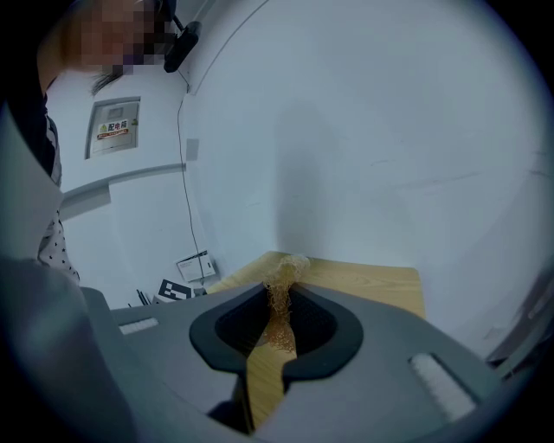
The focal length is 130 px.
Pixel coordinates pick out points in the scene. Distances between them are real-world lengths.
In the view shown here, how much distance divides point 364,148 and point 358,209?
171mm

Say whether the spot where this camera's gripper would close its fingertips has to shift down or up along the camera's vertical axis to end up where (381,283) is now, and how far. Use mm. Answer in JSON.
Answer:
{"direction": "down", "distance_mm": 119}

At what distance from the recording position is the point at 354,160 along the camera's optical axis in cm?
31.1

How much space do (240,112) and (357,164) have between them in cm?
57.9

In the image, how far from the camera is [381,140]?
249 mm

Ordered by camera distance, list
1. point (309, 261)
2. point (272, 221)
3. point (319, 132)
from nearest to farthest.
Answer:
point (319, 132), point (309, 261), point (272, 221)

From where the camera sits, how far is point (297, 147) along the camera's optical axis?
0.405 meters

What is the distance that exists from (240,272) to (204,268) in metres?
0.725

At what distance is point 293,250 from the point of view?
0.554 metres

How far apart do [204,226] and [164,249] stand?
0.394 m

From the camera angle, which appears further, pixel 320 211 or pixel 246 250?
pixel 246 250

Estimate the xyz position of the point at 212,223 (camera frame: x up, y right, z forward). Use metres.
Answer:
(-0.037, -0.546, 0.984)

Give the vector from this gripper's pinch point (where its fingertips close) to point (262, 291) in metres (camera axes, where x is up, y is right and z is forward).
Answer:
(-0.003, -0.006, -0.014)

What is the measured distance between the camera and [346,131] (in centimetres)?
29.5

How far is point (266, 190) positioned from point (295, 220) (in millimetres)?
182

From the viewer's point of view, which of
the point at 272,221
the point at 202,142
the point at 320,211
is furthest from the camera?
the point at 202,142

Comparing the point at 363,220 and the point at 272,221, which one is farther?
the point at 272,221

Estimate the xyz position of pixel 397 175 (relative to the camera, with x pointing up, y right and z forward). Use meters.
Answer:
(0.110, 0.293, 0.250)

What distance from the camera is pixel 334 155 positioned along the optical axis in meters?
0.341

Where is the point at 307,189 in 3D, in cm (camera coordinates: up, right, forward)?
(10.2, 9.4, 43.1)

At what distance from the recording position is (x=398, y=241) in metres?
0.289

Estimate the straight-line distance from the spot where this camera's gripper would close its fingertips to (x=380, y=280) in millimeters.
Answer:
354

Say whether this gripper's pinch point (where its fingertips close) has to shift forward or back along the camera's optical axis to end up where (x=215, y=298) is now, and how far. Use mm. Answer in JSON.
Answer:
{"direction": "back", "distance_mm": 37}

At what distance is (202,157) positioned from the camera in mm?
848

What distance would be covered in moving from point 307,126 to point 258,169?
0.889 ft

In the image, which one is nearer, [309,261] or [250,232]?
[309,261]

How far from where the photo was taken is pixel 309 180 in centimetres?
41.8
